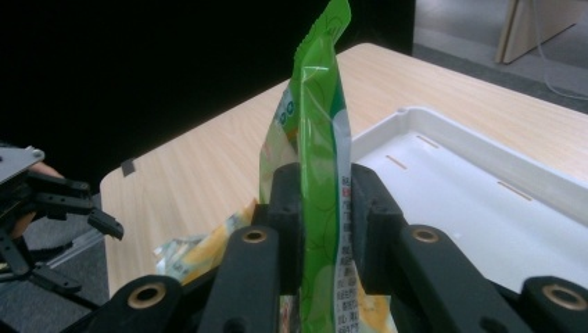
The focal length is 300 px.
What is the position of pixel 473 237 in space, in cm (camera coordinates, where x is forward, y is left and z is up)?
(29.4, -17.7, -7.0)

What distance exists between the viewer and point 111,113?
2.706ft

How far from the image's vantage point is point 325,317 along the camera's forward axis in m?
0.083

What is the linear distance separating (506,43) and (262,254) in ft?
5.598

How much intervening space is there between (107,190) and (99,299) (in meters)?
0.850

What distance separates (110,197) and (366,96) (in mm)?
454

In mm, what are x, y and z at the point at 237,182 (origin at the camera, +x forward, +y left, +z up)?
(436, 80, -23)

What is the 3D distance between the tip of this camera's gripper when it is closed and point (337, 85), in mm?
39

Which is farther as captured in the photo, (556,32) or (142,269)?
(556,32)

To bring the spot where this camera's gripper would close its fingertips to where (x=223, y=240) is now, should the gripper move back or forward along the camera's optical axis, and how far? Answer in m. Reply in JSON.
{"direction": "forward", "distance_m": 0.151}

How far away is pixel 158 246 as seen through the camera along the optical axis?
389 mm

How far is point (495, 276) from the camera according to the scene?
0.265m

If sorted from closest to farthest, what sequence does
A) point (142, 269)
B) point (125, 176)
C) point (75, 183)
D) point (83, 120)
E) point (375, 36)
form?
point (75, 183), point (142, 269), point (125, 176), point (83, 120), point (375, 36)

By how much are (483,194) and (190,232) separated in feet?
1.150

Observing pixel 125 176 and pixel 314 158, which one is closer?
pixel 314 158

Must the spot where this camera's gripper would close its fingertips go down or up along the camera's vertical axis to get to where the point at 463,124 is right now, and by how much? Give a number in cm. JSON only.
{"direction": "up", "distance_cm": 6.4}

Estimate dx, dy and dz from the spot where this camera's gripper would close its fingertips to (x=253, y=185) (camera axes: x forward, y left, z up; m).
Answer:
(0.313, 0.065, -0.020)

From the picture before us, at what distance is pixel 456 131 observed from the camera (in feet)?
1.168

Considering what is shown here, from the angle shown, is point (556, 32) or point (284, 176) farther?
point (556, 32)

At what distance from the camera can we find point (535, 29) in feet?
4.412

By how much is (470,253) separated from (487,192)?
0.079 metres

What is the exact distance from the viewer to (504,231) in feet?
0.955

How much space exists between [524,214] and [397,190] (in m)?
0.123

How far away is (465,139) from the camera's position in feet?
1.151

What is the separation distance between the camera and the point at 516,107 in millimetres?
405

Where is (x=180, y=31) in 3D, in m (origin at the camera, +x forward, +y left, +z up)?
(0.814, 0.305, 0.367)

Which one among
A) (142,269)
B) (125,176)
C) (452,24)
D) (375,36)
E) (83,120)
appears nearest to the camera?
(142,269)
